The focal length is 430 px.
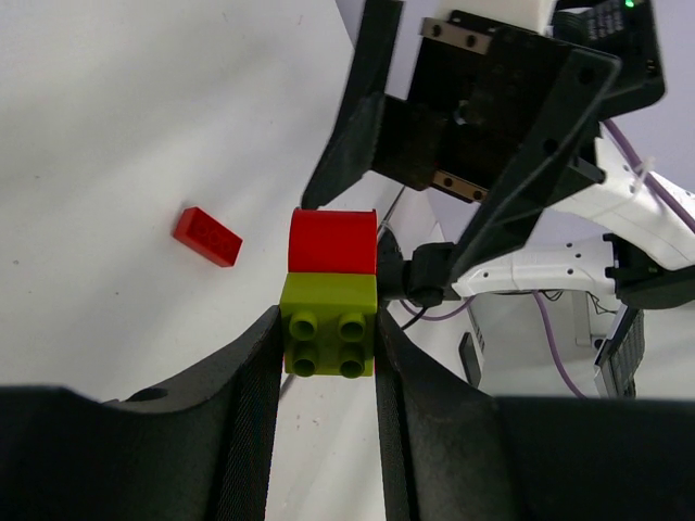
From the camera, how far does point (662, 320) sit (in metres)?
1.004

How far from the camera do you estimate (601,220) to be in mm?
392

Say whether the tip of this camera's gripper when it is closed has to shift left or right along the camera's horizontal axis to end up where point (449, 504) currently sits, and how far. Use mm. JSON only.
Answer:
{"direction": "right", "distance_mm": 19}

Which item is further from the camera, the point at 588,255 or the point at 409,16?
the point at 409,16

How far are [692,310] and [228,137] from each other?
3.549 ft

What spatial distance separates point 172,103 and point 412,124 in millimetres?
270

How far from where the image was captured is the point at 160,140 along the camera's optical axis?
1.293 feet

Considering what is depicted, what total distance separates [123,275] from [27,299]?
7.1 centimetres

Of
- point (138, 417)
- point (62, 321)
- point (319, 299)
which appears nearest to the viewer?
point (138, 417)

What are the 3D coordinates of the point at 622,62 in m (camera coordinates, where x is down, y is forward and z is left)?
(-0.115, 0.240, -0.158)

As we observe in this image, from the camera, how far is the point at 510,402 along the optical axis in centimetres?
3.4

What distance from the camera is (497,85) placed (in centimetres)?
21.5

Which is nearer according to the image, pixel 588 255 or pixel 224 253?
pixel 224 253

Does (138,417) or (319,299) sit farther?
(319,299)

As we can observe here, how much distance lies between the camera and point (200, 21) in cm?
44.3

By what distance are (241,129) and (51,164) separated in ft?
0.687

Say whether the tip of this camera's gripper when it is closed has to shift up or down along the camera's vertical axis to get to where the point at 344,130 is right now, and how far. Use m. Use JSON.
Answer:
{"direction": "up", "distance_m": 0.087}

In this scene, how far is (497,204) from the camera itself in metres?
0.192

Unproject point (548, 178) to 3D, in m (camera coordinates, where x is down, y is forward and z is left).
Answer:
(-0.042, 0.208, -0.100)

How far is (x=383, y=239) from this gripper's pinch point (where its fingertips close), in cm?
58.4

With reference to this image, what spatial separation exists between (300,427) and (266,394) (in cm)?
44.5

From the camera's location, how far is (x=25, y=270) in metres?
0.298

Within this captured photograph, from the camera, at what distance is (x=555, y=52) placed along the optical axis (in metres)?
0.196

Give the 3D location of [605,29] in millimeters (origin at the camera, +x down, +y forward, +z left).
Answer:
(-133, 240, -148)

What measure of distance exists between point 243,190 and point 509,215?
1.107 ft

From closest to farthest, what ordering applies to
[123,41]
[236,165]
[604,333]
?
[123,41]
[236,165]
[604,333]

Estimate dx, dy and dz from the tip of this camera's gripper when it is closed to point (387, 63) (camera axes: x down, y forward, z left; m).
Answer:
(-0.125, 0.077, -0.028)
